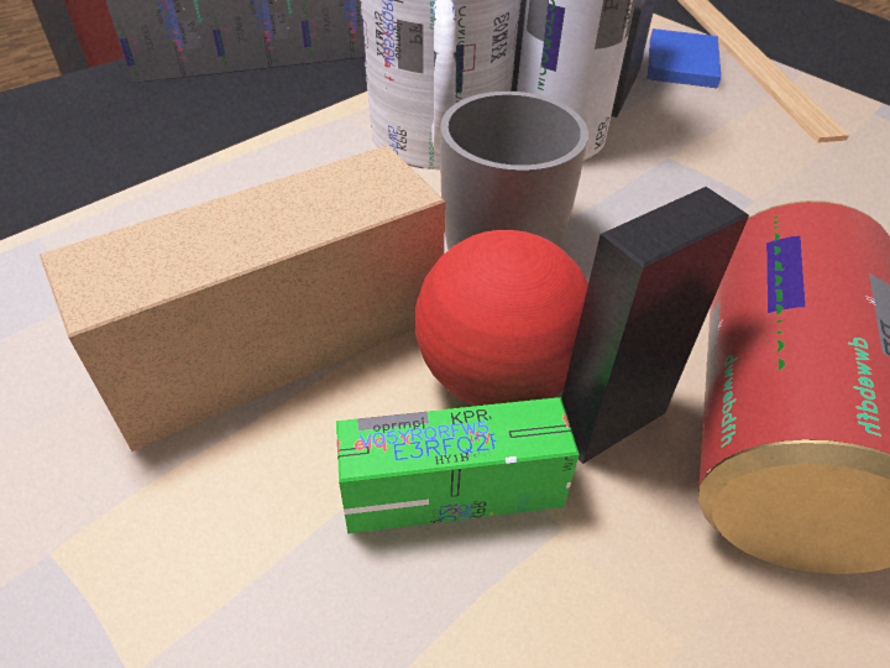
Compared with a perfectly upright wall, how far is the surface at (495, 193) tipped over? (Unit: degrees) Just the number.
1
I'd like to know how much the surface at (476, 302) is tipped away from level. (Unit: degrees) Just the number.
37
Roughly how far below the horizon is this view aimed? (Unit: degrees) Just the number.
47
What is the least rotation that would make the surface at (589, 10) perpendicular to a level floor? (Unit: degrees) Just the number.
0
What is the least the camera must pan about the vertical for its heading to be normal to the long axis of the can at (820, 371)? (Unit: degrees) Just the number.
73
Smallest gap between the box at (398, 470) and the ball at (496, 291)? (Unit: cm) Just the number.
0.5
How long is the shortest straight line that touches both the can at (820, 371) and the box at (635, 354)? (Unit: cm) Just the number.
0.7
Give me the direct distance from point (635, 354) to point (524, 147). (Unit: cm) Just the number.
14.9
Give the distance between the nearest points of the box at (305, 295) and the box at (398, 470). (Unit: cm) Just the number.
4.9
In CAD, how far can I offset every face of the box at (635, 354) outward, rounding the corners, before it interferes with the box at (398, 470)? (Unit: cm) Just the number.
0.7
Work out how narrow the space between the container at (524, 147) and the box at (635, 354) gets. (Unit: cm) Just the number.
7.0
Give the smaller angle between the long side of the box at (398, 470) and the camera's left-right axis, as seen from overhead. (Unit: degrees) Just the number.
8
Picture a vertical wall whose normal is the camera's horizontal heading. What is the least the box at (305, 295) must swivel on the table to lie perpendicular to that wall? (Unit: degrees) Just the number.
57
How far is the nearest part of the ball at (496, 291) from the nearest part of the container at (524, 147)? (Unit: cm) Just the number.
2.1
